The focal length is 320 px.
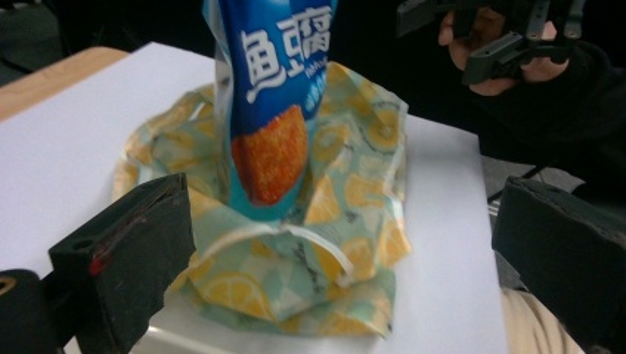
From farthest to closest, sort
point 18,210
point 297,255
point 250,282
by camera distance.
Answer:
point 18,210 → point 250,282 → point 297,255

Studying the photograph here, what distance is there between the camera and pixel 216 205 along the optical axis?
0.577 ft

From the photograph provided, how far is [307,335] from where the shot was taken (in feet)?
0.71

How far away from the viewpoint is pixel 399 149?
0.32m

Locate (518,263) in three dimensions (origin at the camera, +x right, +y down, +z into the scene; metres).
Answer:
(0.053, 0.022, 0.082)

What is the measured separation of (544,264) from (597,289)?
0.45 inches

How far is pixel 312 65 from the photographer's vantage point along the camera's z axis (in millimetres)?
264

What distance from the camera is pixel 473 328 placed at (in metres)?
0.24

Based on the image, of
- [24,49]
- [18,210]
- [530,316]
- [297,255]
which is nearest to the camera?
[297,255]

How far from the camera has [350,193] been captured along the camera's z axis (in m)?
0.26

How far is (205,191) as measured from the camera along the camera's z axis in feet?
0.94

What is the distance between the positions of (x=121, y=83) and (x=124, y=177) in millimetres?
219

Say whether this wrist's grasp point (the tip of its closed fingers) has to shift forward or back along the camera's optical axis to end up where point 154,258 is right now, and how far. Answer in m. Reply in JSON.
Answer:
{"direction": "back", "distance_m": 0.042}

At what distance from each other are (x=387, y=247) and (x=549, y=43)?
0.18 metres

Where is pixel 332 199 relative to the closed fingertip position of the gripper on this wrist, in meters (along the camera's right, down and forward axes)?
(0.004, 0.009, 0.115)

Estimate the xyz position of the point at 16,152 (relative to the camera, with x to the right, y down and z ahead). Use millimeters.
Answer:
(-277, -23, 298)

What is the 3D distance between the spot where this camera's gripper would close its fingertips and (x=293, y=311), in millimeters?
90

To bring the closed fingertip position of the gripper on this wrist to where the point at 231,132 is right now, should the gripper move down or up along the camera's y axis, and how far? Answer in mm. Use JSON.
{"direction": "up", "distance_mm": 36}

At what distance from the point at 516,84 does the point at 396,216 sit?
0.19 meters

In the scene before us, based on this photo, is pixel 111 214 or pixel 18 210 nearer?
pixel 111 214

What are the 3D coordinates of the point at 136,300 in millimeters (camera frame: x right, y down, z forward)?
(-37, 25, 66)

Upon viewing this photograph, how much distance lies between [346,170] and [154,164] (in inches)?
5.87

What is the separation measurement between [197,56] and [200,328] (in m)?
0.40

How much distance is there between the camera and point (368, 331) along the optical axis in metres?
0.21

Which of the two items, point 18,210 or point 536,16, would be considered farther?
point 18,210

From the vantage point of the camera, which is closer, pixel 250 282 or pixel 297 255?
pixel 297 255

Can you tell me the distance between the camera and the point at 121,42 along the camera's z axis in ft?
4.26
